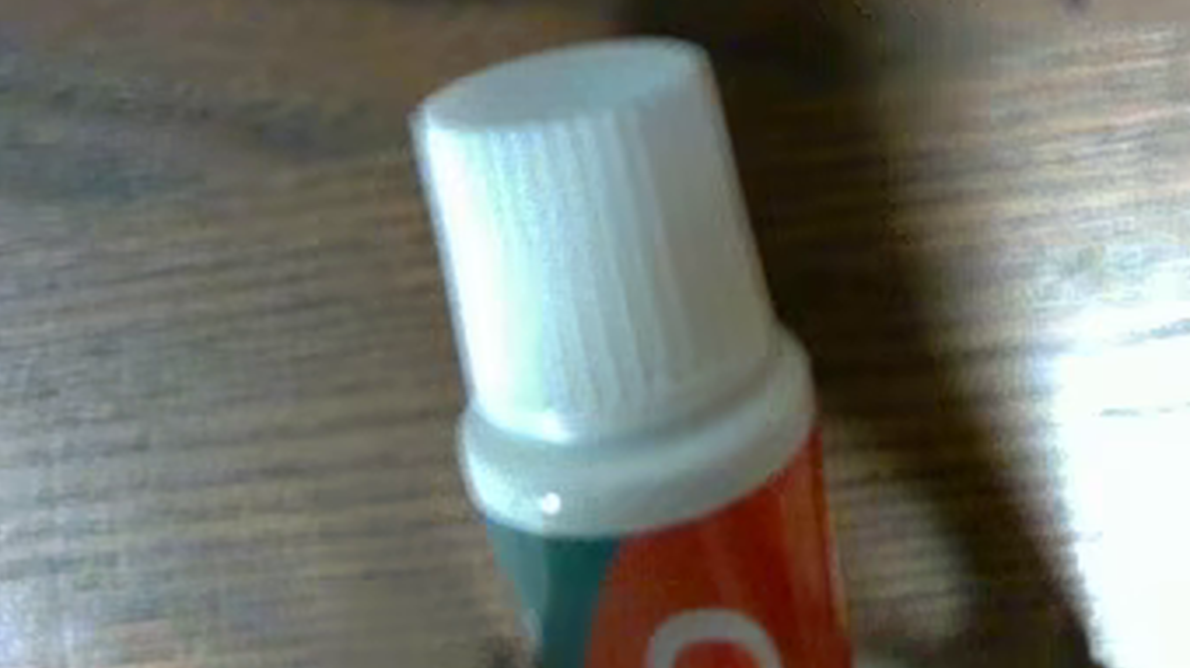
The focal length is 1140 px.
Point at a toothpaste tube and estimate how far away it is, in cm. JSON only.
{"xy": [638, 417], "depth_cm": 6.2}
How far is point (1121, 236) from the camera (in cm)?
8.0
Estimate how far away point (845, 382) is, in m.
0.084
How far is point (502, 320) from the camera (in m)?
0.063
